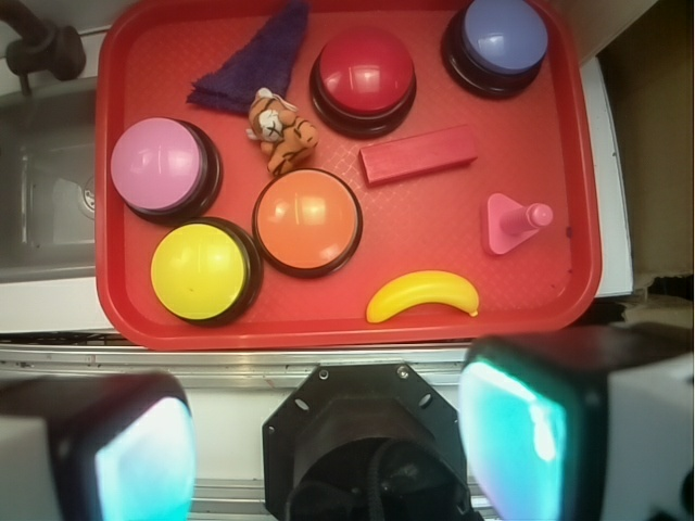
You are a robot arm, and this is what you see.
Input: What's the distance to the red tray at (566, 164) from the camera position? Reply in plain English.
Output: The distance between the camera and the red tray at (566, 164) comes out to 29.4cm.
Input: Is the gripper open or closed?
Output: It is open.
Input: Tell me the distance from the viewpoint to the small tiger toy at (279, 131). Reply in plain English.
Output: The small tiger toy at (279, 131) lies at roughly 26.1cm from the camera.
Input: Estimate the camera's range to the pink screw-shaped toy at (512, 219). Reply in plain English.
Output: Relative to the camera, the pink screw-shaped toy at (512, 219) sits at a depth of 26.3cm.
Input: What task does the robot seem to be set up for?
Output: It seems to be set up to handle small objects on a tabletop, such as picking them up or pressing buttons.
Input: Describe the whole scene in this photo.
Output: A red tray sits on a white surface beside a sink, holding five round push buttons in different colors along with a toy tiger, a dark cloth, a toy banana and two pinkish-red pieces. The robot's black gripper hardware, with glowing teal-lit fingers, is seen at the bottom of the view.
